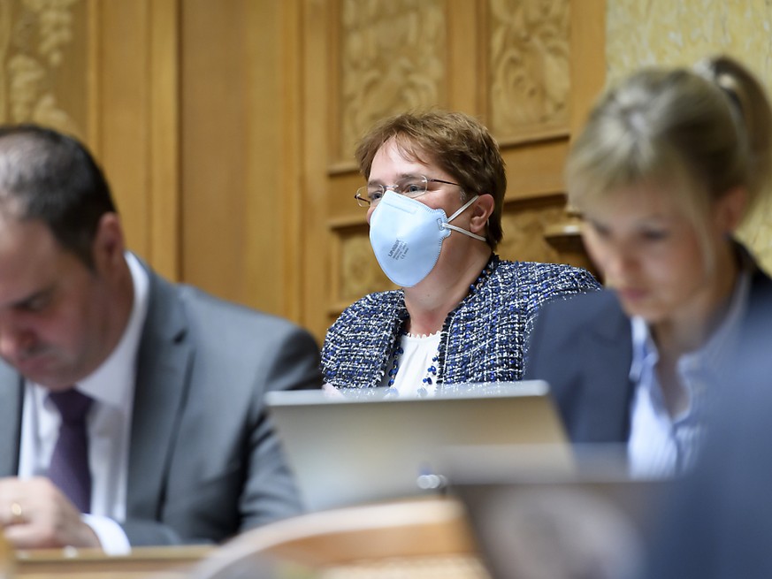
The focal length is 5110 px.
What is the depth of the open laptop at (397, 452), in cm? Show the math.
Edge pixels: (283, 452), (566, 434)
True size ≈ 33.1 cm
Size in the image = √((566 - 283)² + (452 - 434)²) = 284 px
Depth = focal length · true size / size in the image = 5110 · 33.1 / 284 = 595.6 cm
